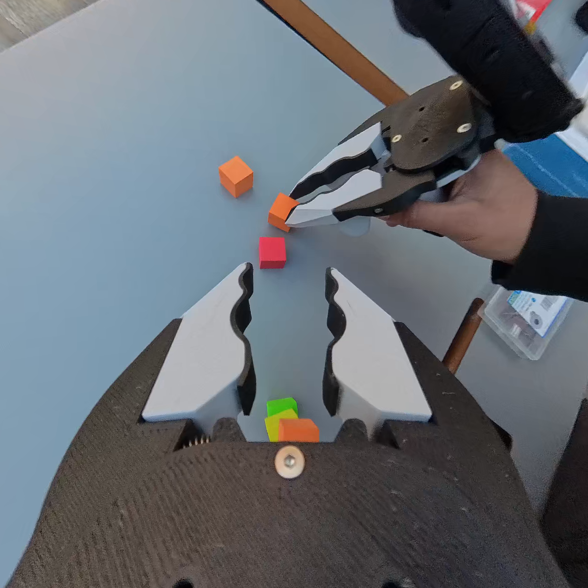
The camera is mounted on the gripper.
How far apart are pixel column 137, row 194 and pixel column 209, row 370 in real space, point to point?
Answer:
approx. 262 millimeters
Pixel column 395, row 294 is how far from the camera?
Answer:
approx. 289 millimeters
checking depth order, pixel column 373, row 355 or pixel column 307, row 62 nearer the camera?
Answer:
pixel column 373, row 355
